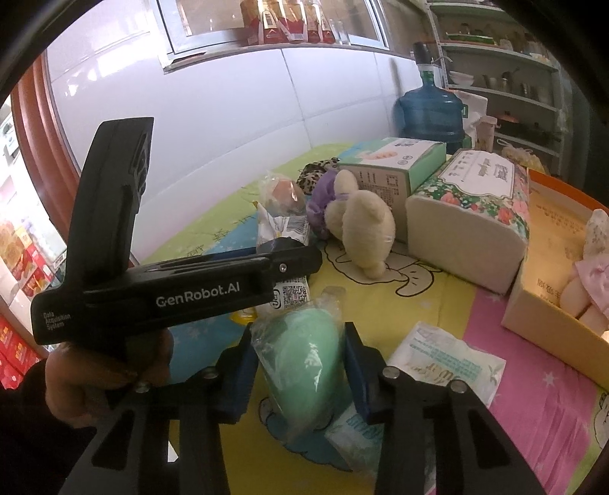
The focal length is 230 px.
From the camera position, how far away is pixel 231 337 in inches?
6.23

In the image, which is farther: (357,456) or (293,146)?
(293,146)

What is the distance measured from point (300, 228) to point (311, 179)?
0.113 m

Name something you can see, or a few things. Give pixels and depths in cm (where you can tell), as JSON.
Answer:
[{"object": "floral tissue pack", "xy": [468, 213], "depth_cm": 10.5}, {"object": "wipes packet", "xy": [445, 362], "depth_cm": 8.3}, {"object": "clear bag", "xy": [305, 362]}, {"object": "pink doll", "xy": [586, 289]}, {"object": "open cardboard box", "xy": [548, 267]}]

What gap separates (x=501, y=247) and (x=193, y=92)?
44.8 cm

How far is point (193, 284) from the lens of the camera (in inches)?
3.22

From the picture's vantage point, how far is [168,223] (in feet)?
1.113

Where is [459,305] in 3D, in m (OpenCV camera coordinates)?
(0.102, 0.026, 0.124)

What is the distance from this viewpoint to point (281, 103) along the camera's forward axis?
40.7 cm

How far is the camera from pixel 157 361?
4.30 inches

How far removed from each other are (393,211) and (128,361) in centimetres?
19.4

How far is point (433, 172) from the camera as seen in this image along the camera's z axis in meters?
0.154

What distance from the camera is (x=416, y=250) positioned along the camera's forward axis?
157 mm

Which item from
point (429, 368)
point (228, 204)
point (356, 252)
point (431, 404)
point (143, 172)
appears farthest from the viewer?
point (228, 204)

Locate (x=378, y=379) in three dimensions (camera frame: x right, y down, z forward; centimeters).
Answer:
(2.8, 4.1, 7.3)

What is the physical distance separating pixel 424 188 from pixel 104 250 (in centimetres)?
17.9

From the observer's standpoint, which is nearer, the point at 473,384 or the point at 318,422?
the point at 473,384

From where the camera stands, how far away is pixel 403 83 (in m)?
0.715
